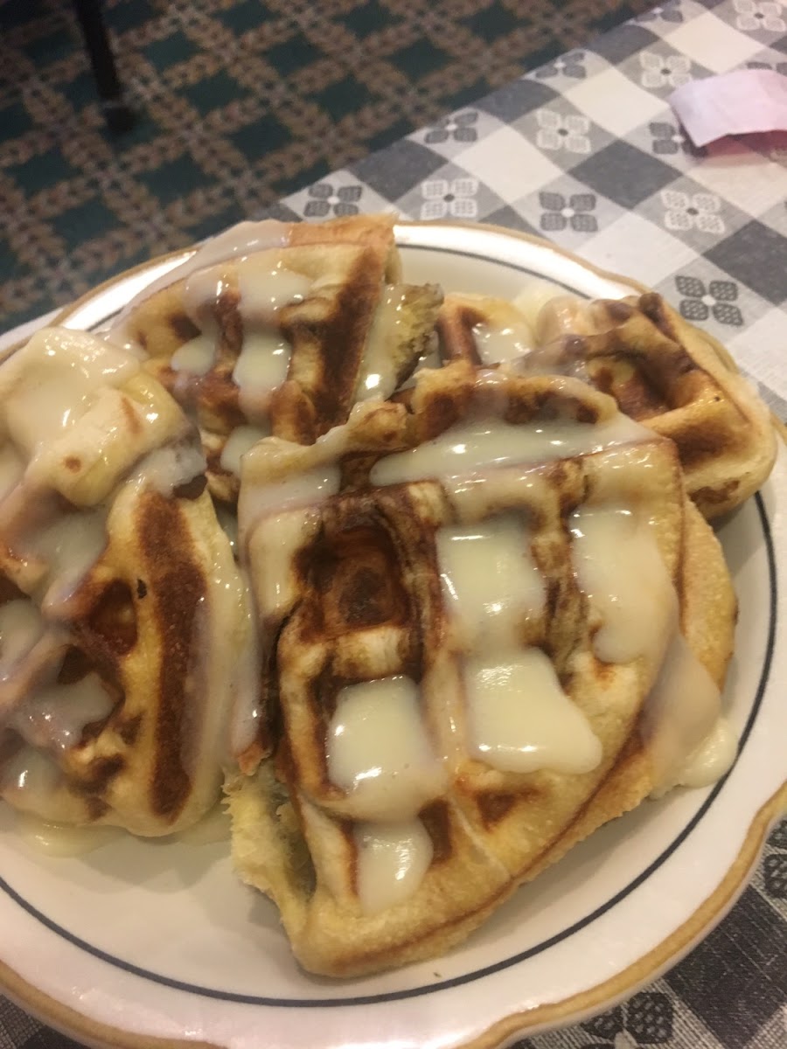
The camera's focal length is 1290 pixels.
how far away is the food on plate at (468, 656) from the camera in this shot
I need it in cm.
21.7 cm
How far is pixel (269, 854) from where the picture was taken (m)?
0.223 m
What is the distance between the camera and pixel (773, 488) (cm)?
25.4 cm
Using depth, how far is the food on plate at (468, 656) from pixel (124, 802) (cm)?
6.6 cm
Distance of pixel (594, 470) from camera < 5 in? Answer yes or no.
no
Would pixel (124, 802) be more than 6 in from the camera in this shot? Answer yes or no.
yes
